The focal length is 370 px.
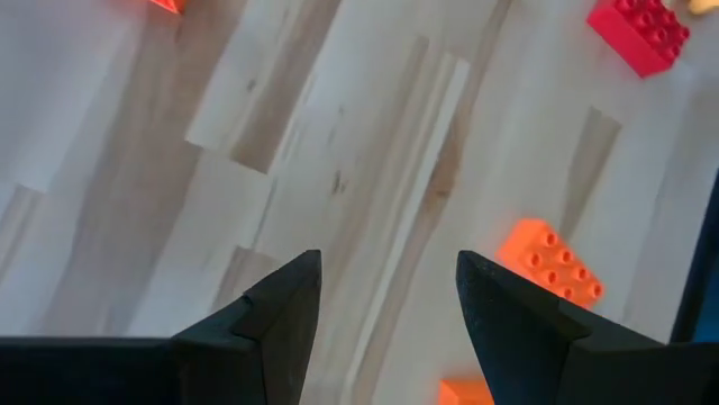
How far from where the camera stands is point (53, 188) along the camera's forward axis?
0.555ft

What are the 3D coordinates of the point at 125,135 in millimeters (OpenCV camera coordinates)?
(-115, -34, 176)

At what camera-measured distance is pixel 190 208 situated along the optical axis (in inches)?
7.32

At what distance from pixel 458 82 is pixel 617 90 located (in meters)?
0.129

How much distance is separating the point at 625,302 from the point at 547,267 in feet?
0.348

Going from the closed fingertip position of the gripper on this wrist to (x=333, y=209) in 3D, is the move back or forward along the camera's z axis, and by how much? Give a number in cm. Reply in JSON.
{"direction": "forward", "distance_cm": 9.6}

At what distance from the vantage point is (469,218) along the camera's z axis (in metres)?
0.230

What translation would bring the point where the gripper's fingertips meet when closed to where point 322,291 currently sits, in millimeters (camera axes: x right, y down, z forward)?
(-32, 29, 96)

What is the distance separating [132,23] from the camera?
0.575ft

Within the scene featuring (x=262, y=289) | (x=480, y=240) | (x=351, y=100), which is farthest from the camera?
(x=480, y=240)

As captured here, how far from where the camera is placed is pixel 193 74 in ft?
0.602

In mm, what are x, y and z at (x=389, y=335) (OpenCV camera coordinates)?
(16, 77, 217)

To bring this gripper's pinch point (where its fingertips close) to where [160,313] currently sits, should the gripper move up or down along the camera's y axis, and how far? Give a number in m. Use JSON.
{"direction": "down", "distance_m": 0.035}

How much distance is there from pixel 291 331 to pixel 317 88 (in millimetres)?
158

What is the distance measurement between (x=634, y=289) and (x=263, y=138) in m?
0.284

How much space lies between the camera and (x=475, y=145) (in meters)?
0.230

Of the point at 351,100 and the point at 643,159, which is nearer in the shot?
the point at 351,100

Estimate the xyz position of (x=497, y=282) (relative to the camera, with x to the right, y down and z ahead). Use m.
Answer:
(0.031, 0.018, 0.084)

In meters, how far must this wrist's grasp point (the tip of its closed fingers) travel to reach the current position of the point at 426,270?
0.119

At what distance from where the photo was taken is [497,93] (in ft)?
0.763

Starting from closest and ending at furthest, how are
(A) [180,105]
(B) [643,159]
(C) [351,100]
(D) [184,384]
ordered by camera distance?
(D) [184,384] < (A) [180,105] < (C) [351,100] < (B) [643,159]

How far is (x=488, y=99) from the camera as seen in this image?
231 millimetres

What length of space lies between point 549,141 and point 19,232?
30.1cm

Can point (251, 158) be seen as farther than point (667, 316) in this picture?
No

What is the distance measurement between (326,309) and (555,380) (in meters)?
0.155

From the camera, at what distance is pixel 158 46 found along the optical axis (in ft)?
0.586

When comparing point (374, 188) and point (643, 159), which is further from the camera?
point (643, 159)
